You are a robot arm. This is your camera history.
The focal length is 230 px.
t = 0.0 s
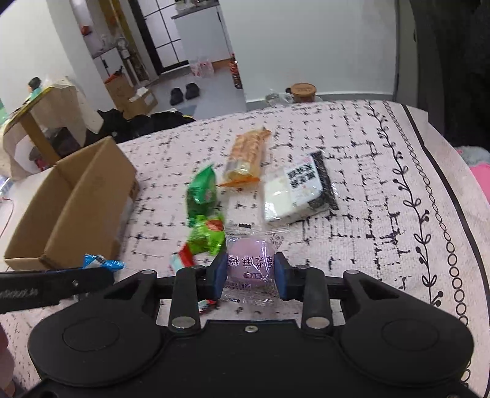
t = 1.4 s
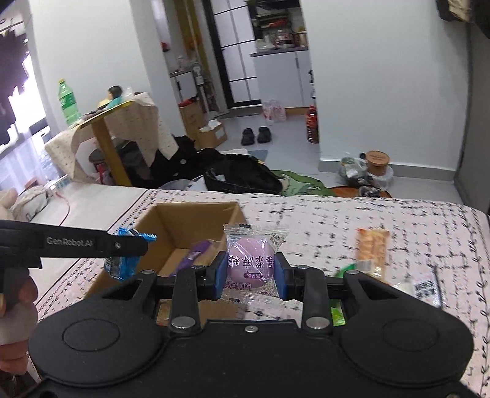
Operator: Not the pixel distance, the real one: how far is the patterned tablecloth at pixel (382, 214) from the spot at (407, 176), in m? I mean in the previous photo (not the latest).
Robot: 0.057
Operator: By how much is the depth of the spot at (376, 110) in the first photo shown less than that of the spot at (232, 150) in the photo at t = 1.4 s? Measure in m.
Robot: 1.604
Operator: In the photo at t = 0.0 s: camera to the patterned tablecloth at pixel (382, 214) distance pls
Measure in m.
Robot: 0.187
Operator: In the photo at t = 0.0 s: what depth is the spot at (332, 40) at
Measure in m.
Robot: 0.914
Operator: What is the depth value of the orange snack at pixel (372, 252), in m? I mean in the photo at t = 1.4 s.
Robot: 0.259
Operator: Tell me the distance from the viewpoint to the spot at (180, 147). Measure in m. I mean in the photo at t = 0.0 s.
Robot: 0.356
